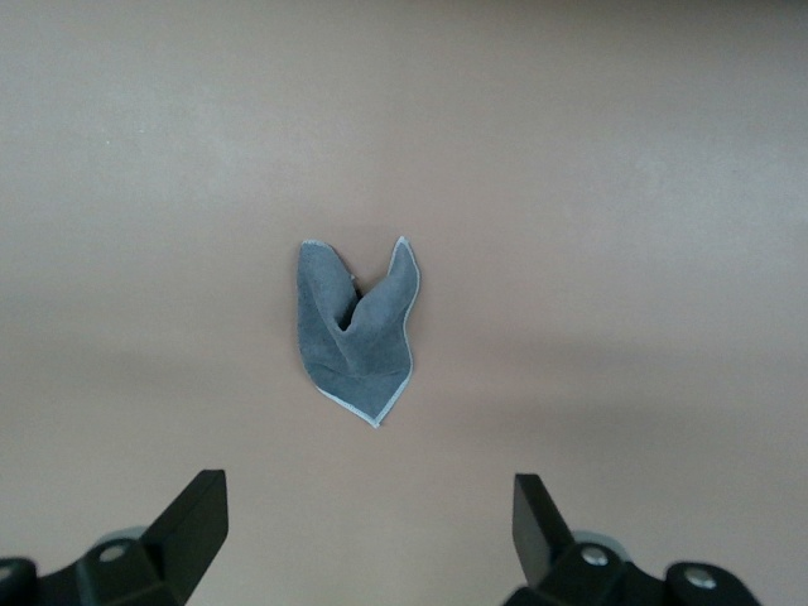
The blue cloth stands 3.6 in high.
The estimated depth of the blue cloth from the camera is 18.9 in.
